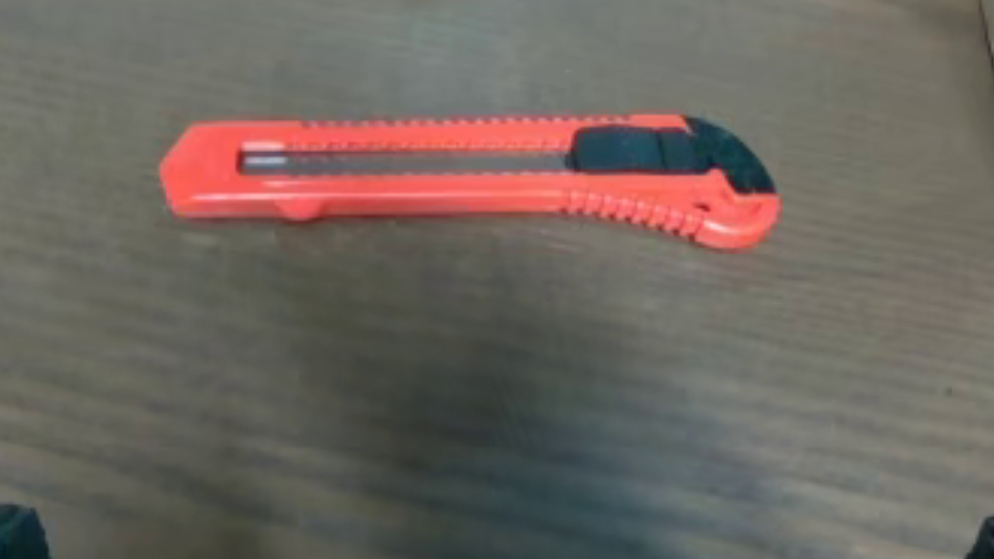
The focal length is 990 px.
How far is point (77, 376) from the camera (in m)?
0.20
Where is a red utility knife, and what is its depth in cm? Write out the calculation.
Location: (663, 173)
Opposite edges: (171, 151), (771, 185)
Size in the image = sqrt((771 - 171)**2 + (185 - 151)**2) = 601 px
Physical size ~ 14.4 cm
Distance = focal length * physical size / size in the image = 990 * 14.4 / 601 = 23.7 cm
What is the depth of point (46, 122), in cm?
23.7
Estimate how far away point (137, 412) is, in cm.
20.0
